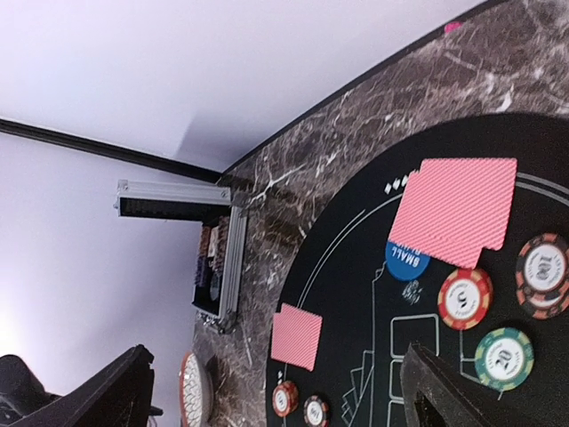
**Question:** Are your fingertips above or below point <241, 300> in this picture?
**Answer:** The fingertips appear below point <241, 300> in the picture.

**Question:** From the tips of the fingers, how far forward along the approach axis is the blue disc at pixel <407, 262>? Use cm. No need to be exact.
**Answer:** Approx. 13 centimetres.

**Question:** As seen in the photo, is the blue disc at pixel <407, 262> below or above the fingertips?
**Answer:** In the photo, the blue disc at pixel <407, 262> is above the fingertips.

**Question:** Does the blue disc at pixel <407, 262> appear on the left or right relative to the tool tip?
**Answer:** Looks like right.

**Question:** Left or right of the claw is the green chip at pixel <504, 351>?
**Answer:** Right, that's it.

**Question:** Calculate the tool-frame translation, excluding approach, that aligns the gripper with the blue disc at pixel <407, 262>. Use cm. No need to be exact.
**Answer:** The gripper should go 11 centimetres to the right and 5 centimetres down.

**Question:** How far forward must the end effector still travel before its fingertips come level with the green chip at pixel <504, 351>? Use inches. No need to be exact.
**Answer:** About 1 inch.

